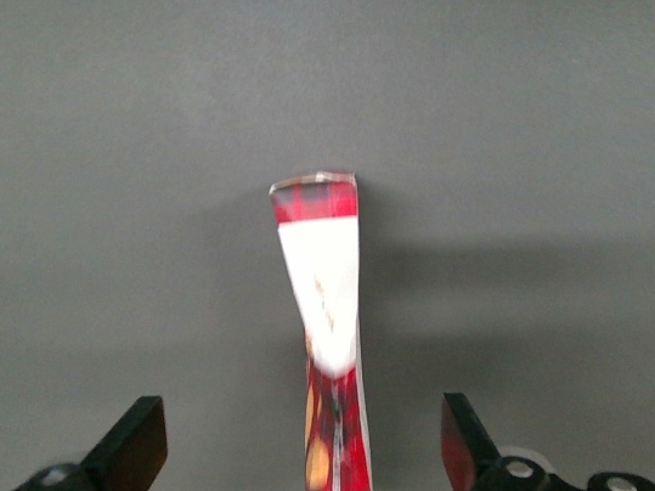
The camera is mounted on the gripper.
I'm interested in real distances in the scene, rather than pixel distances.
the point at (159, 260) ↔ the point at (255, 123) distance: 5 in
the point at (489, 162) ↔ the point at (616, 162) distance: 3 in
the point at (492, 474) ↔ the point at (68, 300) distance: 13 in
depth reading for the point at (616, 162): 12 in
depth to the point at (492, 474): 4 in
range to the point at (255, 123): 12 in
